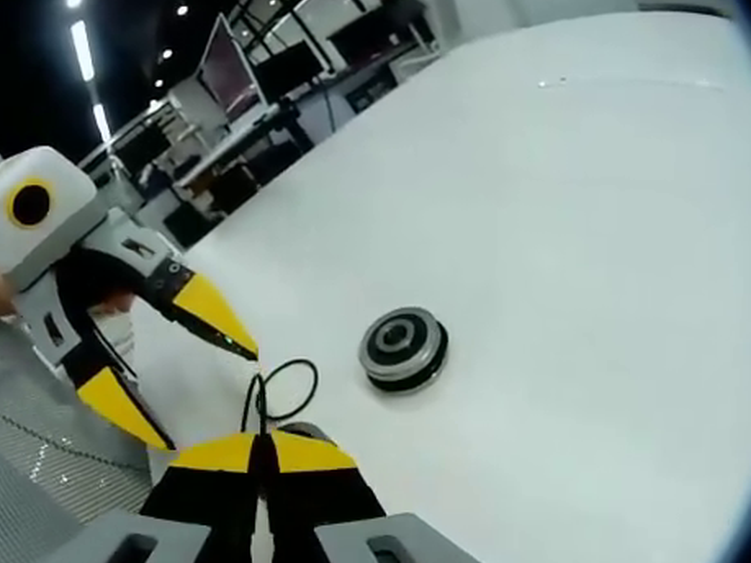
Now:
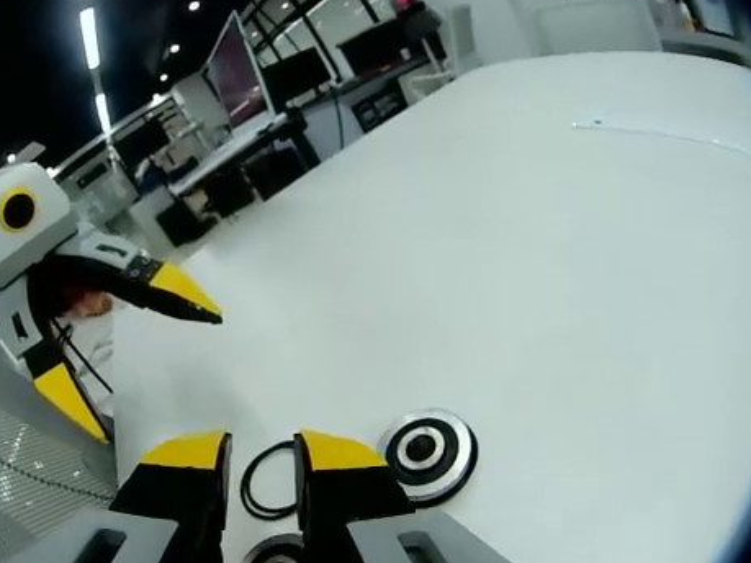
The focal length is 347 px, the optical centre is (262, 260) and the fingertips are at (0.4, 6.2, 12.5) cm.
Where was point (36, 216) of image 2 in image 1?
[53, 209]
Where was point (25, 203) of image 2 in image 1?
[39, 195]
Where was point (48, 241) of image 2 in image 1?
[72, 232]
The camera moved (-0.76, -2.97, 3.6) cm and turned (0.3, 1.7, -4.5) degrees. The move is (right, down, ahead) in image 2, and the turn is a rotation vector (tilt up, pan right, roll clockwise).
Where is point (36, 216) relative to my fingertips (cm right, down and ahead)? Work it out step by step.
In image 1: (53, 209)
Lens distortion: too large to triangulate
Estimated depth ≈ 18.7 cm
Right of the camera ≈ -14.4 cm
Down from the camera ≈ -2.8 cm
From the fingertips = (right, down, depth) - fingertips = (-14.4, -2.8, 18.7) - (0.4, 6.2, 12.5) = (-14.8, -9.0, 6.2) cm
Is that point where the fingertips would close? no
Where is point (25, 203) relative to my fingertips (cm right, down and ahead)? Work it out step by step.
In image 1: (39, 195)
Lens distortion: too large to triangulate
Estimated depth ≈ 17.8 cm
Right of the camera ≈ -14.8 cm
Down from the camera ≈ -3.5 cm
From the fingertips = (right, down, depth) - fingertips = (-14.8, -3.5, 17.8) - (0.4, 6.2, 12.5) = (-15.2, -9.7, 5.3) cm
Is that point where the fingertips would close? no
